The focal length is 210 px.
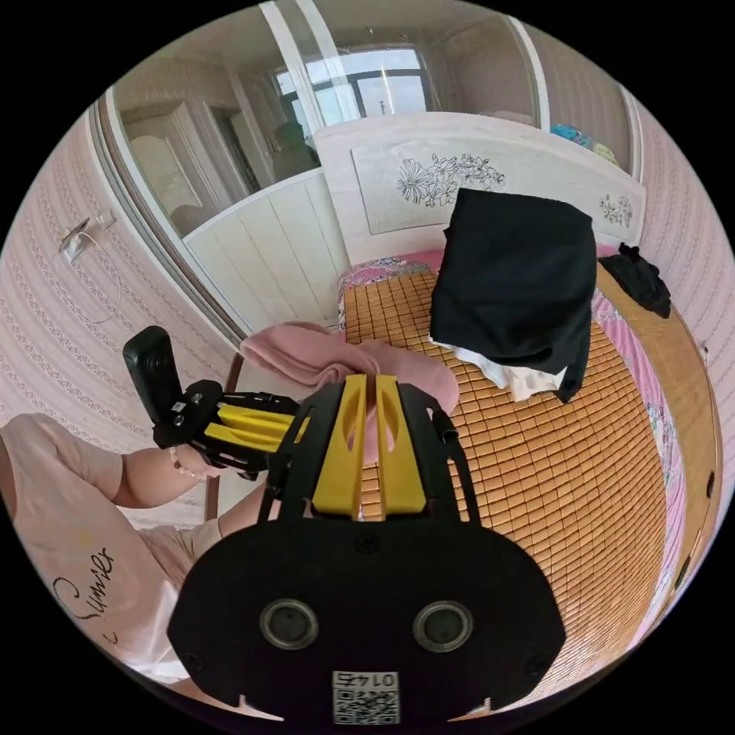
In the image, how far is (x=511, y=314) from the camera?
0.253 meters

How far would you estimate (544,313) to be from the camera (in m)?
0.219
